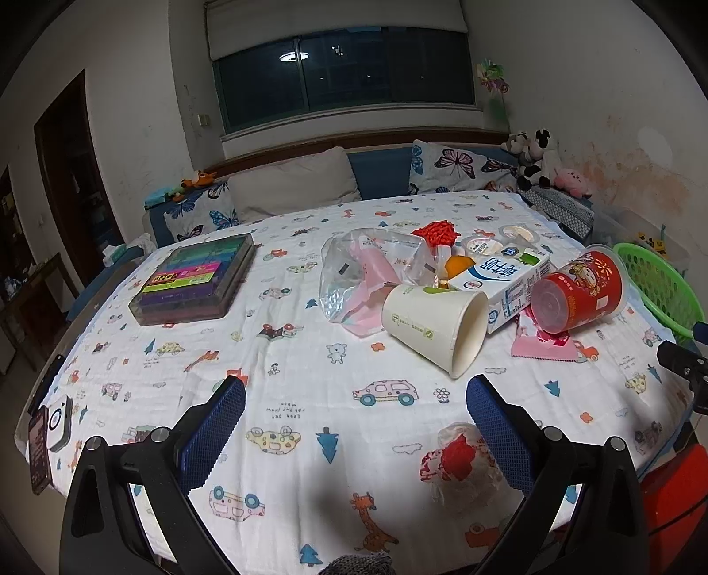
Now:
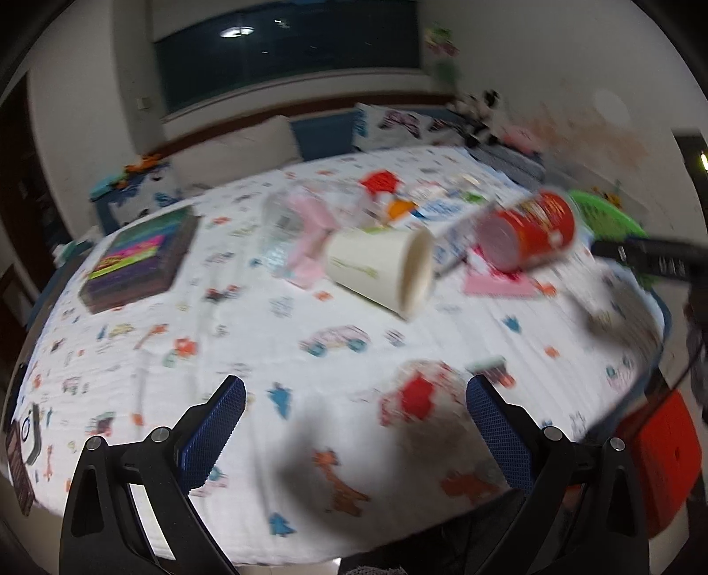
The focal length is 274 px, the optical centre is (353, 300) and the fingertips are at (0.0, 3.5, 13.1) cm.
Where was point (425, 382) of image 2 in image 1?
[467, 446]
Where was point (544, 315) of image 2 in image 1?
[583, 378]
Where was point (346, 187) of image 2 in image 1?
[406, 239]
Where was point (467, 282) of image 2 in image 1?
[515, 344]
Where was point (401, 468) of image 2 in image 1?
[431, 518]
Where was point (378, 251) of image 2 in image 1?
[435, 311]
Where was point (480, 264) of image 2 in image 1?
[529, 326]
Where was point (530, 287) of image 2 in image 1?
[573, 350]
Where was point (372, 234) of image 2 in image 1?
[431, 294]
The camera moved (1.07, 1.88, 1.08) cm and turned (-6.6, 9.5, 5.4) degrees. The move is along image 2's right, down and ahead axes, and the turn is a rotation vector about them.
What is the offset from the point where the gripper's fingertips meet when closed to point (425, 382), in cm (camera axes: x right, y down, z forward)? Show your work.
In image 1: (467, 446)
Lens distortion: too large to triangulate
Depth by eye ≈ 14.5 cm
Right of the camera ≈ 4.1 cm
Down from the camera ≈ 4.6 cm
From the fingertips = (right, down, depth) - fingertips = (4.1, 4.6, 14.5) - (0.0, 3.5, 13.1) = (4.1, 1.1, 1.4) cm
Between the fingers? maybe
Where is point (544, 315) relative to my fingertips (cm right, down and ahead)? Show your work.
In image 1: (583, 378)
Lens distortion: too large to triangulate
Depth by eye ≈ 21.9 cm
Right of the camera ≈ 18.6 cm
Down from the camera ≈ 1.4 cm
From the fingertips = (right, down, depth) - fingertips = (18.6, 1.4, 21.9) - (0.0, 3.5, 13.1) = (18.6, -2.1, 8.8) cm
Between the fingers? no
